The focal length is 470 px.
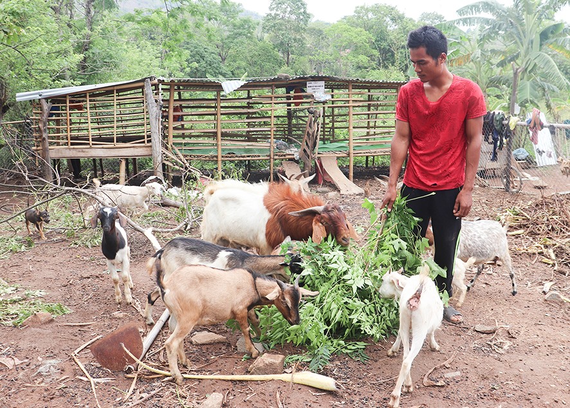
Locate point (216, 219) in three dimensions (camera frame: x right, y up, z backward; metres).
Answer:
(-0.85, -0.19, -5.86)

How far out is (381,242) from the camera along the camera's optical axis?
437cm

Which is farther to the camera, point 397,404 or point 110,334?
point 110,334

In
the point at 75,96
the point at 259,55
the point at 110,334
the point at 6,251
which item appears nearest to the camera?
the point at 110,334

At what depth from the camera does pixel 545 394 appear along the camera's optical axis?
11.7 feet

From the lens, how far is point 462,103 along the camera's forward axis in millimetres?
3709

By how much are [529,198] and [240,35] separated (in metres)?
26.3

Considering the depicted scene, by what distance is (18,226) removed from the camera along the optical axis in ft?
29.9

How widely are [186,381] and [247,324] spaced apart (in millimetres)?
649

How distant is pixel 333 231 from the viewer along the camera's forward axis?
480 centimetres

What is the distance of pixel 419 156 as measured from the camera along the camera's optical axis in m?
3.99

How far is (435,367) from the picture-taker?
12.6 feet

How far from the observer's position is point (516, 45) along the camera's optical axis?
20.8m

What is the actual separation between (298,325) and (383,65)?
106 feet

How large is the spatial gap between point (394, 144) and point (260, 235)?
2096 millimetres

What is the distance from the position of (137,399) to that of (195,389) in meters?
0.42

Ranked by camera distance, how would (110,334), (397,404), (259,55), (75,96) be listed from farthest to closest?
(259,55), (75,96), (110,334), (397,404)

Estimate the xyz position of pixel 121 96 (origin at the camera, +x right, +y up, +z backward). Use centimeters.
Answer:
(-446, 293, -1296)

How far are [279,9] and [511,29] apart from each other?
17.3 meters

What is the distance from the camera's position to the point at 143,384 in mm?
3715

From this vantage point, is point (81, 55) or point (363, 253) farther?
point (81, 55)

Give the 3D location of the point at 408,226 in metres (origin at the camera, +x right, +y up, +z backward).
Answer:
(1.12, -0.20, -4.30)

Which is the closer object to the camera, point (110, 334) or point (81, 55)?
point (110, 334)
